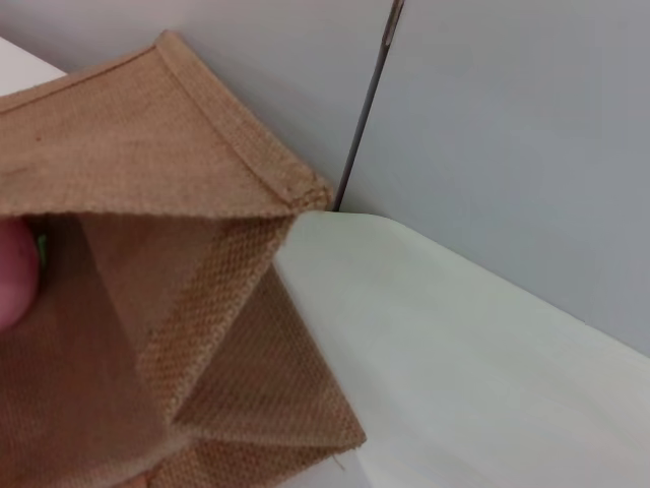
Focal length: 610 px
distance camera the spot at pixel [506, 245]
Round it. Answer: 35 centimeters.
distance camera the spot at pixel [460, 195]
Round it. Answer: 34 centimeters.
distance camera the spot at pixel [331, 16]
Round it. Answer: 30 centimeters.
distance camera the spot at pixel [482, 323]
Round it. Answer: 35 centimeters.
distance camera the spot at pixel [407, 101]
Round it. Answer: 31 centimeters.
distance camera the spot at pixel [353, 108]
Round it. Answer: 34 centimeters.
